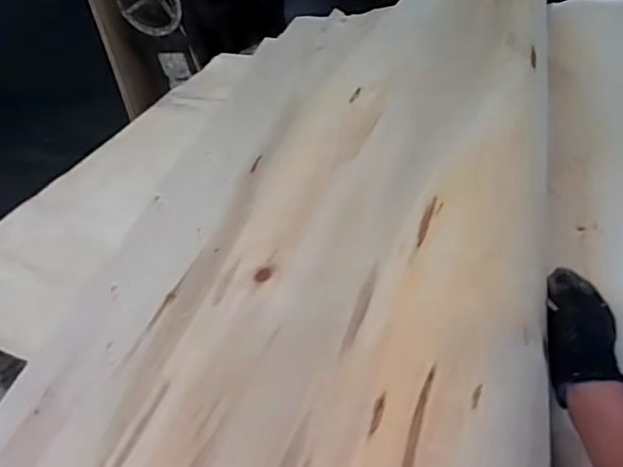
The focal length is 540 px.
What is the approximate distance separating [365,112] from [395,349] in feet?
1.112

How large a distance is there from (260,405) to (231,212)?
0.359 meters

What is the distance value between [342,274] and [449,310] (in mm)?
110

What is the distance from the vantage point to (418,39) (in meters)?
0.764

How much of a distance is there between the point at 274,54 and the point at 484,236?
818mm

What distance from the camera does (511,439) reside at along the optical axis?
37.4 cm

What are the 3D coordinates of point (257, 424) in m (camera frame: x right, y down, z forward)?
(-0.038, 0.143, 0.420)

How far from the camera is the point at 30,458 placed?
1.775ft

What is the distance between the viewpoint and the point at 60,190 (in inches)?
38.37

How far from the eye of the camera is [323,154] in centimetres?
63.2

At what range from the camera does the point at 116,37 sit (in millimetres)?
1347

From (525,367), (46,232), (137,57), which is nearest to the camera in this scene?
(525,367)

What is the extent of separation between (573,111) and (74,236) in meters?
0.823

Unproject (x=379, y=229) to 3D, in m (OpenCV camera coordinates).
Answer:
(0.069, -0.005, 0.525)

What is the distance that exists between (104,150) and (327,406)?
79.2 centimetres

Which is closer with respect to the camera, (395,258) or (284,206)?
(395,258)

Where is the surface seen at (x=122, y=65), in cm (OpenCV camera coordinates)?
(-45.9, -41.9, 137.5)

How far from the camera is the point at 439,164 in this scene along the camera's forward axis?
1.830ft

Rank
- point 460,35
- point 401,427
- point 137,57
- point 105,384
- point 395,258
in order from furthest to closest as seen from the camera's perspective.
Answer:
point 137,57 → point 460,35 → point 105,384 → point 395,258 → point 401,427

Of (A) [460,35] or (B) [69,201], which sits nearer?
(A) [460,35]

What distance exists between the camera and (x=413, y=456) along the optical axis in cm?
36.2

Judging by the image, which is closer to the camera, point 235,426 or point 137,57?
point 235,426

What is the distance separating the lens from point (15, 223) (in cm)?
91.1
